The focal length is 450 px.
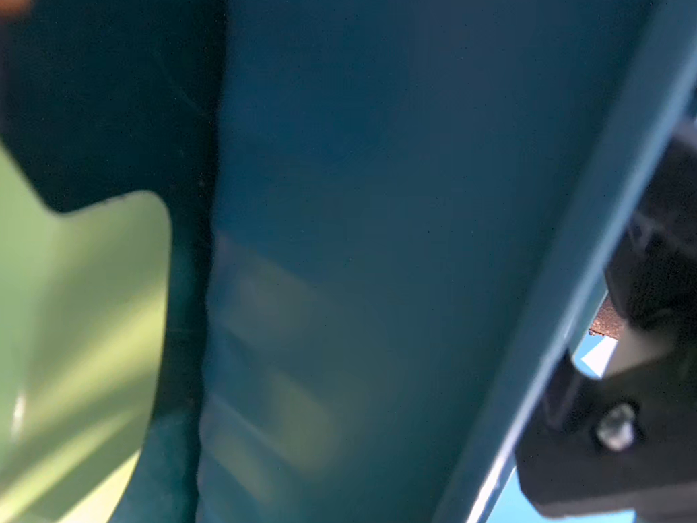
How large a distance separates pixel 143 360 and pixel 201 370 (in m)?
0.025

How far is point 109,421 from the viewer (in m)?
0.080

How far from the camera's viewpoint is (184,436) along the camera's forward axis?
0.109m

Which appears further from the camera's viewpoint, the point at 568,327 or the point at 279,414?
the point at 279,414

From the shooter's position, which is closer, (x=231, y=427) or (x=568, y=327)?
(x=568, y=327)

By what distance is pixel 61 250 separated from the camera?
0.060 metres

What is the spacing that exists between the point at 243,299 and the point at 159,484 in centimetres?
6.0

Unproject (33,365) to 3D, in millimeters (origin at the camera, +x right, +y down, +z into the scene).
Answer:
(-44, 14, 62)

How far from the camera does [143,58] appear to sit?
0.071 meters

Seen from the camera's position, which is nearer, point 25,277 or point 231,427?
point 25,277

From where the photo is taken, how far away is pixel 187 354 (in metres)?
0.100

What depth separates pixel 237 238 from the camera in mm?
80

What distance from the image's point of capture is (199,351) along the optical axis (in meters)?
0.102

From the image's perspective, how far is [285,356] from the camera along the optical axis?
7.6 cm

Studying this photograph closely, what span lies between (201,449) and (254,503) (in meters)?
0.023

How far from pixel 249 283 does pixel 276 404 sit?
0.82 inches

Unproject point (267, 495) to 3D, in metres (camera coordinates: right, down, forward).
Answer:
(-0.016, 0.044, 0.086)

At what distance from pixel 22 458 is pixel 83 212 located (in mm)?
37

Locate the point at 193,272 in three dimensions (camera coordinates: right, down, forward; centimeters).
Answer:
(-3.1, 0.3, 9.3)

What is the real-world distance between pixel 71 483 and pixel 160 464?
2.9 centimetres

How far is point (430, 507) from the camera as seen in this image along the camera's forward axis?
5.8 cm
